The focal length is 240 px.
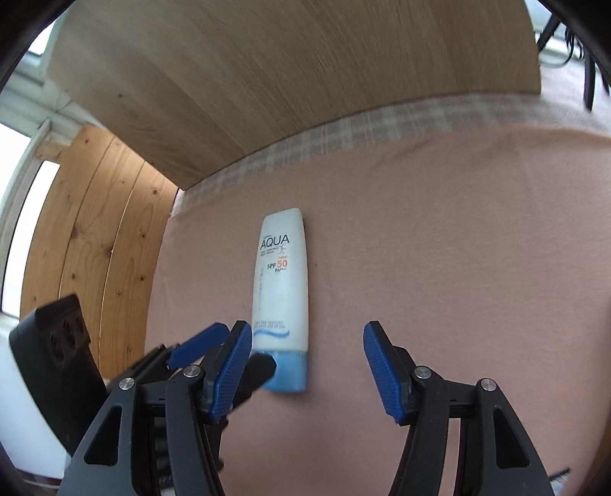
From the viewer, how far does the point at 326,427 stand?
13.0cm

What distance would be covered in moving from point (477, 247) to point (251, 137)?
0.905ft

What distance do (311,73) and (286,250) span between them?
18.0 centimetres

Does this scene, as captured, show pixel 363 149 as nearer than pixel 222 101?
Yes

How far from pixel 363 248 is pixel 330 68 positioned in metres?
0.178

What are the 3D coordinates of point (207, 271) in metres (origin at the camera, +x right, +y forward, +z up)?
(-0.107, 0.240, -0.005)

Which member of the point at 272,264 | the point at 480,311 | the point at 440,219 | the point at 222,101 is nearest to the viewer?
the point at 480,311

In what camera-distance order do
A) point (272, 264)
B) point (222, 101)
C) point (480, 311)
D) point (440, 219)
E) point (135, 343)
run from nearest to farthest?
point (480, 311), point (440, 219), point (272, 264), point (222, 101), point (135, 343)

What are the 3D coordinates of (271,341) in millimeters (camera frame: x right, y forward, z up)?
(-22, 140, -46)

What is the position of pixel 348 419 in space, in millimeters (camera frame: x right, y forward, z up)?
(26, 125, -96)

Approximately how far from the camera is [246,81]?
187 millimetres

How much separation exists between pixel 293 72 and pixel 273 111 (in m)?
0.058

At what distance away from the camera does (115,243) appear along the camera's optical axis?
0.295 meters

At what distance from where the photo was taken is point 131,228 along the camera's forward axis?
0.317 m

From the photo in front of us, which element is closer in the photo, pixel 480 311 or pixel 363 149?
pixel 480 311

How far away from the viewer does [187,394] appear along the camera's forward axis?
0.059m

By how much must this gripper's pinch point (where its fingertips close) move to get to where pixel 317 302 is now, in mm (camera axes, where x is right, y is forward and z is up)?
(6, 31, 12)

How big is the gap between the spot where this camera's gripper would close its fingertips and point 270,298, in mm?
35

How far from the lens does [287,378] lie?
0.136 meters

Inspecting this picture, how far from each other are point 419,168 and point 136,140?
40.0 centimetres

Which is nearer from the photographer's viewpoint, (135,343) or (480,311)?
(480,311)

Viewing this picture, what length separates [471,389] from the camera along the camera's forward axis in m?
0.062

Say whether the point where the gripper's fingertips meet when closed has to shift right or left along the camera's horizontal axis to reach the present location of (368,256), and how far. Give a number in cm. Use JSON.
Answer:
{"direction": "right", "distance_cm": 3.8}

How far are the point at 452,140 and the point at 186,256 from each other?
0.311 metres

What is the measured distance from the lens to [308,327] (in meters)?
0.153

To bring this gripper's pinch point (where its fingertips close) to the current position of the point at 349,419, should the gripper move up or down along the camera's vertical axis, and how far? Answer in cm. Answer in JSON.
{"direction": "down", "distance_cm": 6.0}

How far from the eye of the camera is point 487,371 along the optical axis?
90 millimetres
